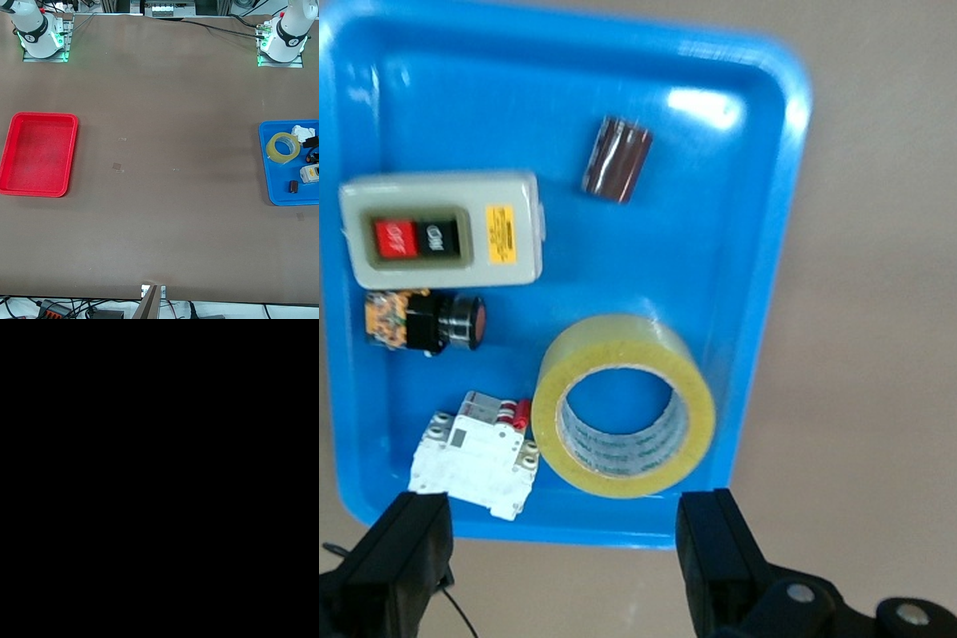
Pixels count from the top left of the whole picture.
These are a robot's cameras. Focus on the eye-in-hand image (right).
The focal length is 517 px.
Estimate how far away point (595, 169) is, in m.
0.285
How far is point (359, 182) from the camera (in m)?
0.261
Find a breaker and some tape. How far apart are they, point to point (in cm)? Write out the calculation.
Breaker: at (477, 457), depth ≈ 33.1 cm
Tape: at (623, 405), depth ≈ 36.0 cm
Gap across the image ≈ 10.0 cm
Depth gap = 36.0 - 33.1 = 2.9 cm
Distance = √(gap across the image² + depth gap²) = √(10.0² + 2.9²) = 10.4 cm
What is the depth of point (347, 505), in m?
0.346
